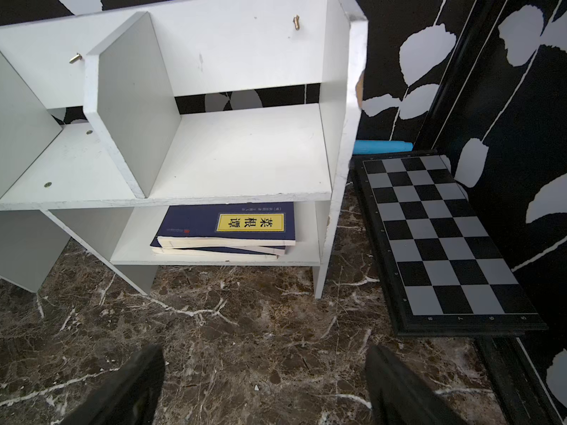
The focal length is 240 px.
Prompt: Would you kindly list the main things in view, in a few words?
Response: White shelf, dark blue book, checkered board, light blue object, dark marbled surface

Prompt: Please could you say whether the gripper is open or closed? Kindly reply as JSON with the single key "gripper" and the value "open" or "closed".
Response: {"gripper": "open"}

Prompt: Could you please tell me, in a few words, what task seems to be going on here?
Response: Unclear, possibly tidying a tabletop

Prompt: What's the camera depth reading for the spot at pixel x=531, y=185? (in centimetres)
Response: 39.7

